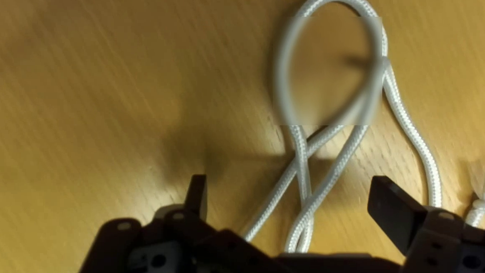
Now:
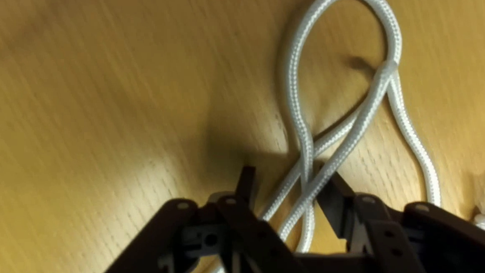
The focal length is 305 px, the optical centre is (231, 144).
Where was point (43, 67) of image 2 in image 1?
[45, 85]
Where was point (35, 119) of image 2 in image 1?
[39, 135]
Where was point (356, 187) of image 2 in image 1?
[351, 180]
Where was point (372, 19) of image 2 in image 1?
[354, 20]
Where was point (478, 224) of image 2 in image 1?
[476, 209]
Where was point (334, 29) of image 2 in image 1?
[318, 32]
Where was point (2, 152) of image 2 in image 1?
[10, 168]
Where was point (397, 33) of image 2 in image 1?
[381, 30]
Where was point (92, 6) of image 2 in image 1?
[87, 25]
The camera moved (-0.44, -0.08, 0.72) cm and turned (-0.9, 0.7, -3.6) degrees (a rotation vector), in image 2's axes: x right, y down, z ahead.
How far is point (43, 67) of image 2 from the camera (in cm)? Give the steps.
Match in image 1: (45, 85)
Lens distortion: small
Corrected for the turn = (45, 85) rotated by (0.9, -0.7, 3.6) degrees = (43, 68)
Parallax in y = 68 − 67 = 1 px, too small to triangulate
Estimated depth ≈ 15.8 cm
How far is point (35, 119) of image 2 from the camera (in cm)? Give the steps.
Match in image 1: (39, 135)
Lens distortion: small
Corrected for the turn = (39, 135) rotated by (0.9, -0.7, 3.6) degrees = (35, 118)
Parallax in y = 118 − 119 = -1 px, too small to triangulate
Estimated depth ≈ 16.3 cm
